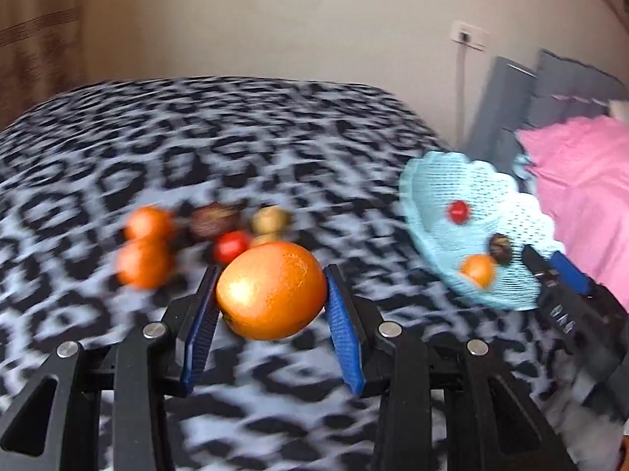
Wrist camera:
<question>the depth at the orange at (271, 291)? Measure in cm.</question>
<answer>approx. 9.7 centimetres</answer>
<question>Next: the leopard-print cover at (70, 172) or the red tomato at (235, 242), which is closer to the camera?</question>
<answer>the red tomato</answer>
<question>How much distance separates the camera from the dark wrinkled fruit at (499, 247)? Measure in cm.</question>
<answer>approx. 25.2 centimetres</answer>
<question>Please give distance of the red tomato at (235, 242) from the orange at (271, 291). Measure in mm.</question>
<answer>approx. 143 millimetres</answer>
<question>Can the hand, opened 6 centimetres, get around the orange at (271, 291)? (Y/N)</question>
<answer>Y</answer>
